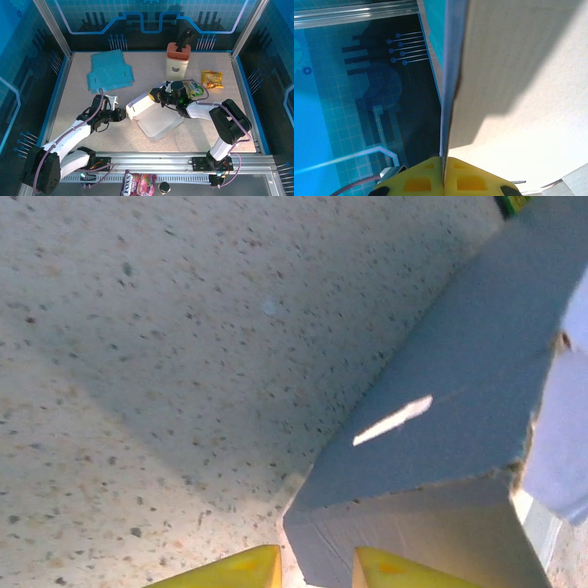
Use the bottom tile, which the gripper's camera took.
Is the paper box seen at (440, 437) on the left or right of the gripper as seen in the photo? right
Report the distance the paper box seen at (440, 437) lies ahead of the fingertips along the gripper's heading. 1.7 cm
